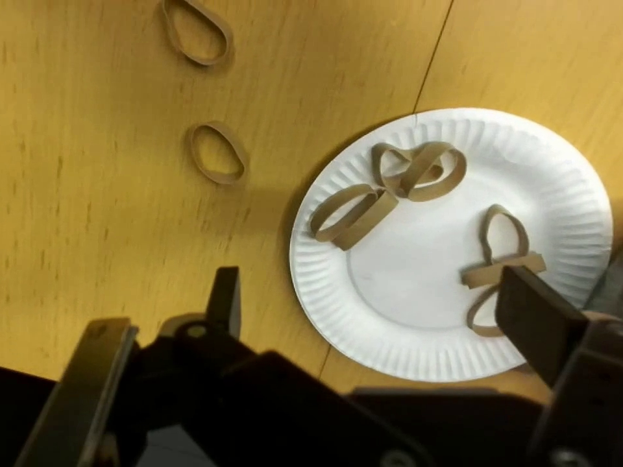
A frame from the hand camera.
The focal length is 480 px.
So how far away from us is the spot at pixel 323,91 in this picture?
12.7 inches.
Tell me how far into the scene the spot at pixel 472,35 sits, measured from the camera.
11.8 inches.
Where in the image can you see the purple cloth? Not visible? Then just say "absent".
absent
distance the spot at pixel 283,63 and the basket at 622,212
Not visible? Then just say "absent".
absent
